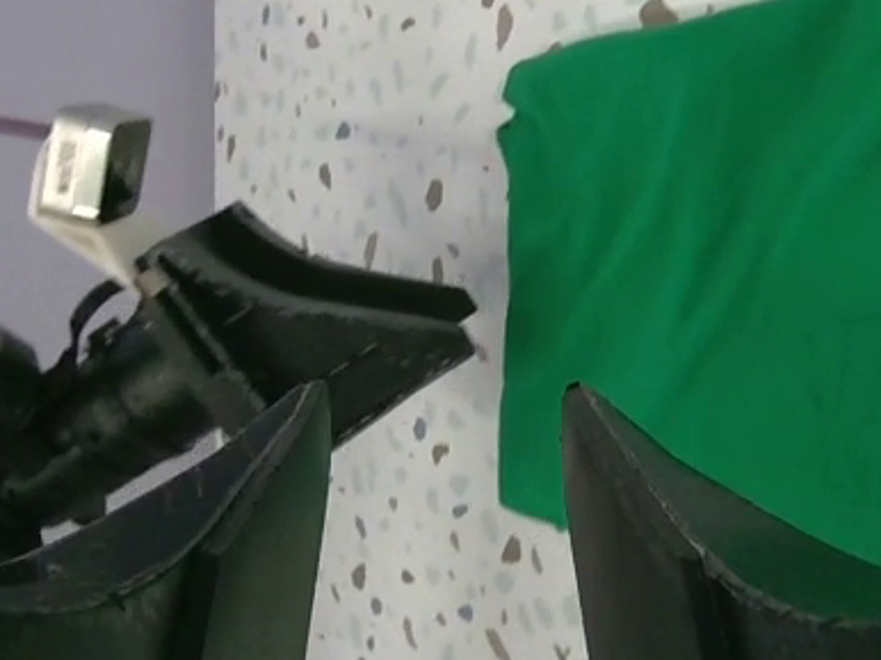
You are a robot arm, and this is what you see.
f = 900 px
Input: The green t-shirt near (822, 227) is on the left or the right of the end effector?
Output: Right
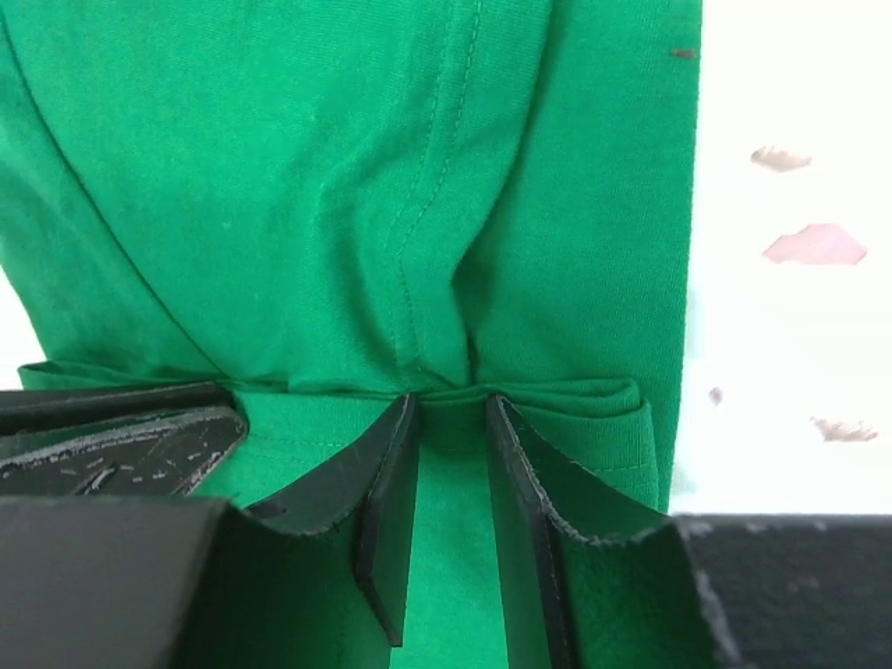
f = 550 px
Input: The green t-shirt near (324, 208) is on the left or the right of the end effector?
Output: Left
